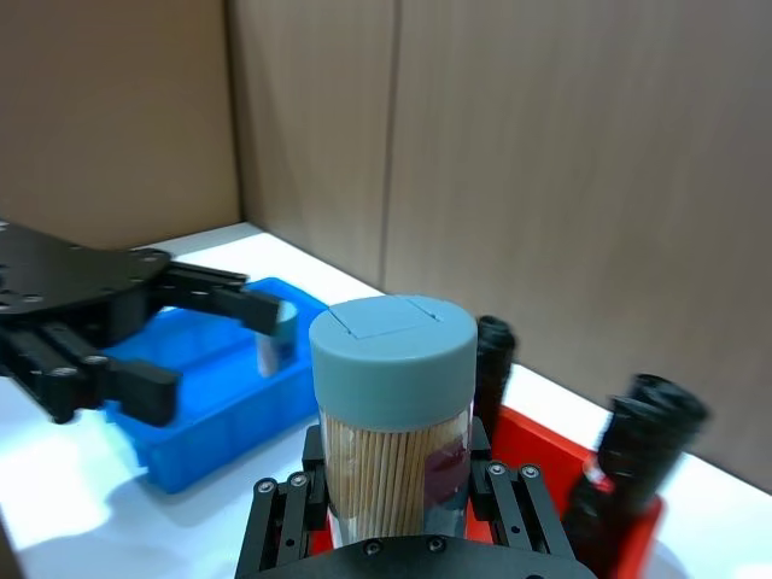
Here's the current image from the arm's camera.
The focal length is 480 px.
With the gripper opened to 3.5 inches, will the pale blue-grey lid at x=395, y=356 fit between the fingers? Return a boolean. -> True
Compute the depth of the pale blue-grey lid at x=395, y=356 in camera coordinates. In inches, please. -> 4.4
